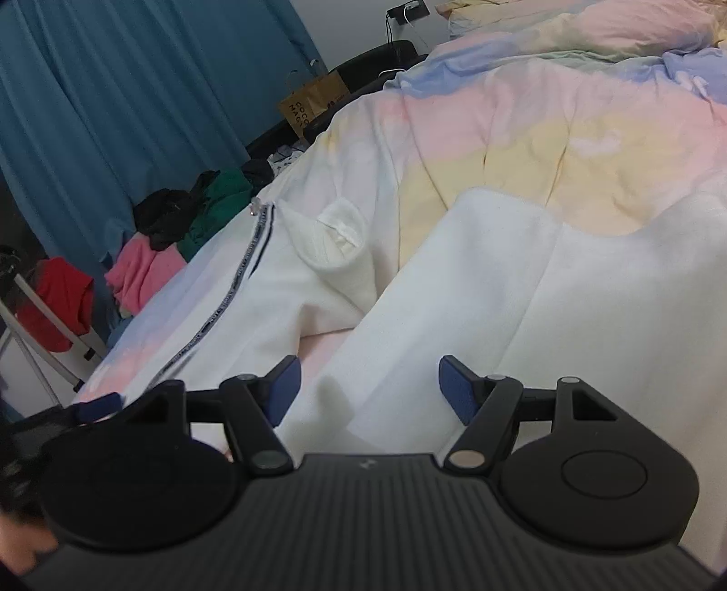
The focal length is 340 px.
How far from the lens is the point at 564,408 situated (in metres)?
0.068

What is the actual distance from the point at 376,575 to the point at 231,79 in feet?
5.155

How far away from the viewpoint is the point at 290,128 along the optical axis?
1321mm

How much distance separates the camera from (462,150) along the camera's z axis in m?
0.327

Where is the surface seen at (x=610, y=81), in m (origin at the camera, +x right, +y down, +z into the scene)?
(0.322, -0.277, 0.311)

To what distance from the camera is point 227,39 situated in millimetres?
1075

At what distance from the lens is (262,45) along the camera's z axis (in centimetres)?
117.6

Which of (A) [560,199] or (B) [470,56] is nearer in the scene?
(A) [560,199]

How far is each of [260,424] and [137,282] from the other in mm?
1130

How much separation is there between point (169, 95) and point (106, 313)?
2.907 feet

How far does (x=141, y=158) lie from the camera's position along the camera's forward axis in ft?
3.467

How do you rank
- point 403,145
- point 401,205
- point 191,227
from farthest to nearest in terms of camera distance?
point 191,227, point 403,145, point 401,205

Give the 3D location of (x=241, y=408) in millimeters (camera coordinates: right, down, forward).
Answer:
(-31, 29, 72)

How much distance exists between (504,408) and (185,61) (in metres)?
1.534

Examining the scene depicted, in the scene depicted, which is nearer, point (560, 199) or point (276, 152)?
point (560, 199)

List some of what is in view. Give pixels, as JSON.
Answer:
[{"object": "striped leg", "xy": [282, 282]}]

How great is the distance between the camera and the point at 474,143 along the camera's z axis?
1.084ft

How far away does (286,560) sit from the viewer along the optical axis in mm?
36
